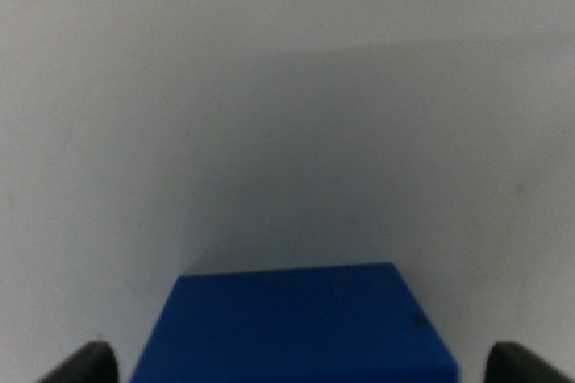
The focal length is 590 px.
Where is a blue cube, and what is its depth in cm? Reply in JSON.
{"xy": [294, 365], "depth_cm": 10.4}
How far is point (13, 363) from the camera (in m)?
0.155
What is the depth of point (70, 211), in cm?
14.6
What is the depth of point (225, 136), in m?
0.141
